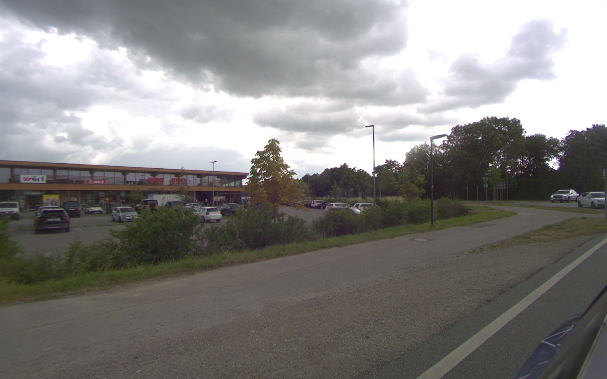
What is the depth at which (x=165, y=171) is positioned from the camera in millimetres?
71054

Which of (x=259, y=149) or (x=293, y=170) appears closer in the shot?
(x=259, y=149)

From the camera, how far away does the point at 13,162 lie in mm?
52482

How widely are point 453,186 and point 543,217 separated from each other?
54.3 m

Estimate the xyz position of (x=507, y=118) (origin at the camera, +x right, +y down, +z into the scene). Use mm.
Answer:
(40585, -12632, 61161)

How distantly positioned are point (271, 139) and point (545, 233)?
1176 cm

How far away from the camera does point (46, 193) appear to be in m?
51.6

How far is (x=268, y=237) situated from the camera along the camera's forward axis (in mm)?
11904

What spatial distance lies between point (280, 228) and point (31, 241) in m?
15.7

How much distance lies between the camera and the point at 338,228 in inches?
672

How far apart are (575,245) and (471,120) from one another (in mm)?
66780

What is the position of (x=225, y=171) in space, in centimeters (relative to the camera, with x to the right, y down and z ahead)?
(-1844, -347, 7815)

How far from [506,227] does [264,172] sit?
1081cm

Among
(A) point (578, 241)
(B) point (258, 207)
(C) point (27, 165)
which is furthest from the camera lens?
(C) point (27, 165)

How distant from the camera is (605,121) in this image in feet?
204

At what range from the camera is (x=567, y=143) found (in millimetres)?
59922

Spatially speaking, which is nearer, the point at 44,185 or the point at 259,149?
the point at 259,149

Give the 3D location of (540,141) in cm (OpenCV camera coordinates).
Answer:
(4734, -840, 6171)

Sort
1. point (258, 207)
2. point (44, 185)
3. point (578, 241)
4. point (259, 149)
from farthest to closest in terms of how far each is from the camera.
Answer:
point (44, 185), point (259, 149), point (258, 207), point (578, 241)

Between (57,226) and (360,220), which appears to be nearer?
(360,220)

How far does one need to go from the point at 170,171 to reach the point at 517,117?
236 ft

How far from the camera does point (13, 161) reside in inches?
2066

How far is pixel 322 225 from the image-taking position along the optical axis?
1651 centimetres
